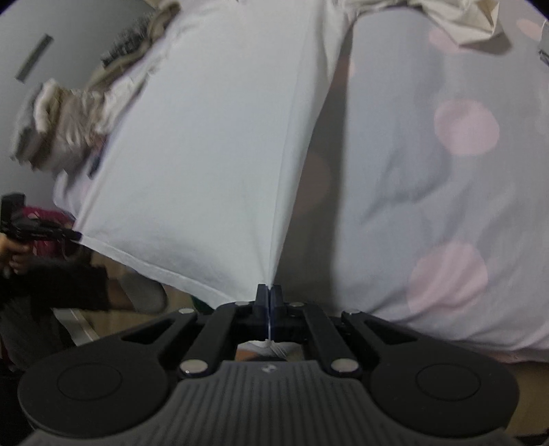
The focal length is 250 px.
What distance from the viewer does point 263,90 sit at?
1.005 feet

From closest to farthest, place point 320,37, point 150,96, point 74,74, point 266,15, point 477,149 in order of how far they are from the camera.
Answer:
point 477,149, point 320,37, point 266,15, point 150,96, point 74,74

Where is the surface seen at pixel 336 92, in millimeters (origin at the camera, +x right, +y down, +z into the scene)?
(73, -152, 248)

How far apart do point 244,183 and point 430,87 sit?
0.228m

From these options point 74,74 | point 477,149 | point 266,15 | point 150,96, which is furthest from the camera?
point 74,74

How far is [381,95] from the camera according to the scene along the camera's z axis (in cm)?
22.8

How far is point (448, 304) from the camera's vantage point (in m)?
0.170

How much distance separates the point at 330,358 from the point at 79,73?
2268 mm

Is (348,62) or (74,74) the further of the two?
(74,74)

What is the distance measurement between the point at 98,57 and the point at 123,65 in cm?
136.9

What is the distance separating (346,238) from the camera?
0.219 metres

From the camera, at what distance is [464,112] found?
0.591 feet

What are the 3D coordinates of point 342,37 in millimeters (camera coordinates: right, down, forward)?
(91, -243, 247)

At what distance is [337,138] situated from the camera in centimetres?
24.0

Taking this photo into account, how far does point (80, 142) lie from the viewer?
1.890 ft

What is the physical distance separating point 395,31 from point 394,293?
32.4cm

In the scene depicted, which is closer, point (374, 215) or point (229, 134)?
point (374, 215)

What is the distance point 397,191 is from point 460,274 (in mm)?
91

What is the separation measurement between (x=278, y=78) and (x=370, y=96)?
0.421 ft

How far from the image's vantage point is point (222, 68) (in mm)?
367

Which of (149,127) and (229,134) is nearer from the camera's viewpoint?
(229,134)

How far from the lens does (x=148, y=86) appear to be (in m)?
0.496

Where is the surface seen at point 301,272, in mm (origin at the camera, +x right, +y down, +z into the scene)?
(28, 37, 230)
